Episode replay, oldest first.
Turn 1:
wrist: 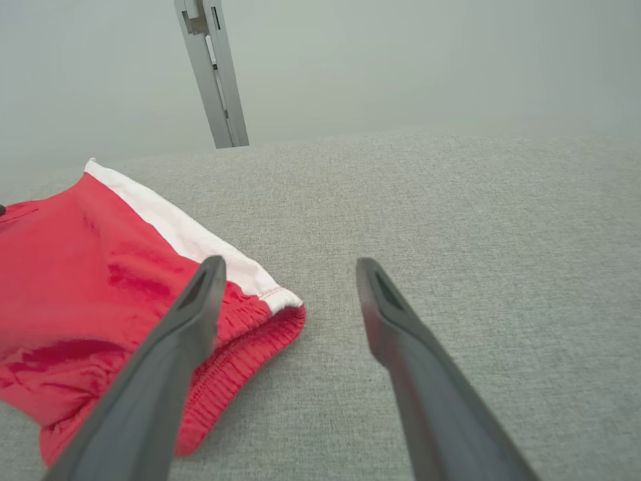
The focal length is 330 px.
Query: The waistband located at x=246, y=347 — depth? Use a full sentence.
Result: The waistband located at x=246, y=347 has a depth from the camera of 16.0cm.
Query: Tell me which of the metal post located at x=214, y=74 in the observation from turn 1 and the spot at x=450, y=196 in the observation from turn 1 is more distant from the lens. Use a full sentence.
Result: For the metal post located at x=214, y=74 in the observation from turn 1 versus the spot at x=450, y=196 in the observation from turn 1, the deeper object is the metal post located at x=214, y=74 in the observation from turn 1.
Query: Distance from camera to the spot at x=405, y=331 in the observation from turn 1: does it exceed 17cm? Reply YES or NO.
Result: NO
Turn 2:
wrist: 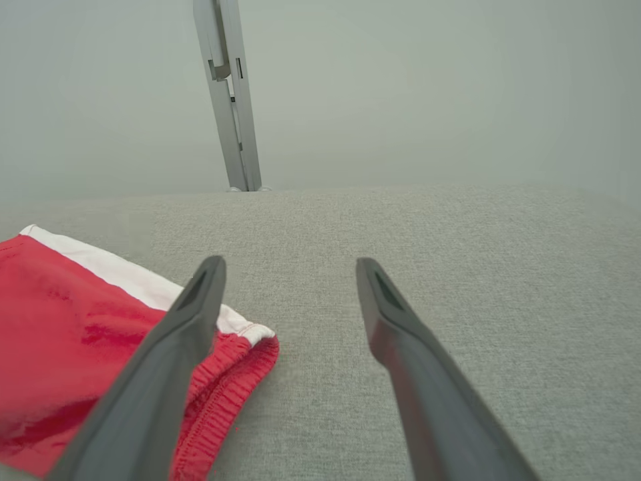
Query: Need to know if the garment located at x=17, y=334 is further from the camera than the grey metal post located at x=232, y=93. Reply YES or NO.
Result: NO
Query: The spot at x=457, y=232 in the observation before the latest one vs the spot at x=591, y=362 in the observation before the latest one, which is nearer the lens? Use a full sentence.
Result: Looking at the spot at x=457, y=232 in the observation before the latest one and the spot at x=591, y=362 in the observation before the latest one, what sits nearer the lens is the spot at x=591, y=362 in the observation before the latest one.
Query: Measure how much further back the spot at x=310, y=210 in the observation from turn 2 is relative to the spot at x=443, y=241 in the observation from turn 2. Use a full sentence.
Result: The offset in depth of the spot at x=310, y=210 in the observation from turn 2 relative to the spot at x=443, y=241 in the observation from turn 2 is 5.8cm.
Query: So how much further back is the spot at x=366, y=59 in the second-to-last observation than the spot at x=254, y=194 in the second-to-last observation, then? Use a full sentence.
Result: The spot at x=366, y=59 in the second-to-last observation is farther from the camera than the spot at x=254, y=194 in the second-to-last observation by 32.3cm.
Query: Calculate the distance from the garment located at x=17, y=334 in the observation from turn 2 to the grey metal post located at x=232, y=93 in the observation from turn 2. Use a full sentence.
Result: The actual distance between the garment located at x=17, y=334 in the observation from turn 2 and the grey metal post located at x=232, y=93 in the observation from turn 2 is close to 55.3cm.
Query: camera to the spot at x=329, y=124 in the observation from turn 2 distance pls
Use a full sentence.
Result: Looking through the camera, the spot at x=329, y=124 in the observation from turn 2 is about 66.5cm away.
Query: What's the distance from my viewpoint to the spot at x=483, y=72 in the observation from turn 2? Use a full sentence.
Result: The camera is separated from the spot at x=483, y=72 in the observation from turn 2 by 62.1cm.
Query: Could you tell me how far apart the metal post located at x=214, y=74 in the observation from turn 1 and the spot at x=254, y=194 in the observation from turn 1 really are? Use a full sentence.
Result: The actual distance between the metal post located at x=214, y=74 in the observation from turn 1 and the spot at x=254, y=194 in the observation from turn 1 is close to 45.1cm.
